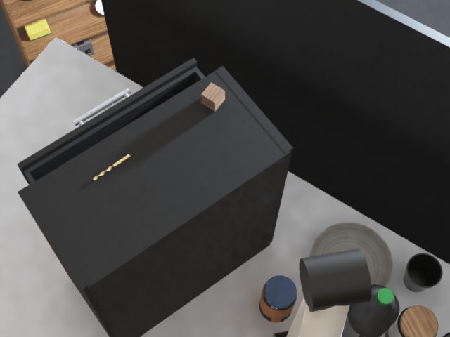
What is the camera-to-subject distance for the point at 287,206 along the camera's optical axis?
1768 mm

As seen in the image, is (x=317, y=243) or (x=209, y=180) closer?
(x=209, y=180)

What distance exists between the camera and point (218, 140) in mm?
1286

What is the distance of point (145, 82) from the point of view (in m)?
2.38

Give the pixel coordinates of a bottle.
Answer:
[372, 314]

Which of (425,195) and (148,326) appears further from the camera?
(425,195)

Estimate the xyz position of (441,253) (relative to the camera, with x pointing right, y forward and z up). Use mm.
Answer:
(631, 2153, -249)

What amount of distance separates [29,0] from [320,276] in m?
1.65

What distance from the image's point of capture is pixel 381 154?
1900 millimetres

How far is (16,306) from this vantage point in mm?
1656

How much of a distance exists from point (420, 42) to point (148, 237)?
2.230 feet

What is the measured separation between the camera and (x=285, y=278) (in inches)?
61.21

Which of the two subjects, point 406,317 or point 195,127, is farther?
point 406,317

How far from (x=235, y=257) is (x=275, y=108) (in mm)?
558

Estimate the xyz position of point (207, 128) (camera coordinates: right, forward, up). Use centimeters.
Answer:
(-3.0, 129.5, 7.0)

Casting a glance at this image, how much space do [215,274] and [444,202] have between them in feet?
2.20

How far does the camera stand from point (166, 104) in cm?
131.5

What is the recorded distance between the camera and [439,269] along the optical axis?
1.63m
